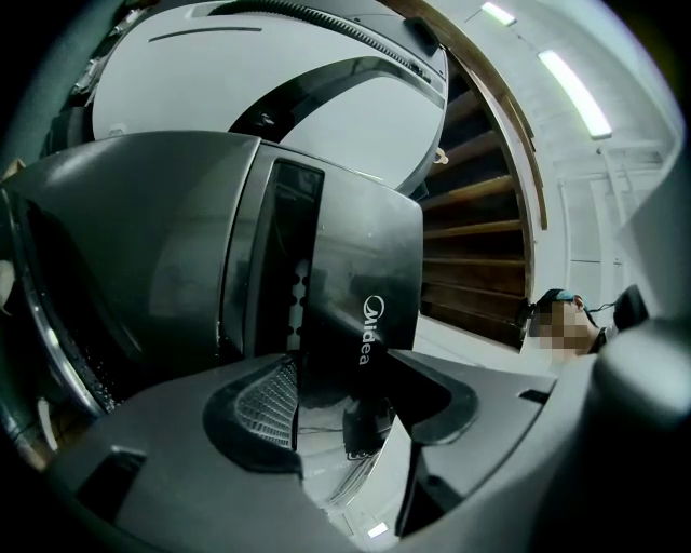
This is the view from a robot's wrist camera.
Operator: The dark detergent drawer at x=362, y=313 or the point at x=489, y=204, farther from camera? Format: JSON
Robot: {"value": "point at x=489, y=204"}
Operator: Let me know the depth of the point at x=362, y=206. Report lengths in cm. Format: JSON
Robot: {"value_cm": 9.7}
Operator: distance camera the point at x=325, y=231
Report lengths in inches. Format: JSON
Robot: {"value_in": 3.5}
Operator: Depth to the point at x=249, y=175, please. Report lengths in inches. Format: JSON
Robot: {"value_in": 2.9}
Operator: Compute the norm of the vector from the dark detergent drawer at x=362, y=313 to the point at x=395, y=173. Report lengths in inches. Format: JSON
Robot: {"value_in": 14.1}
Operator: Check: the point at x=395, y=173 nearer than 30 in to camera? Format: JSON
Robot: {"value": true}
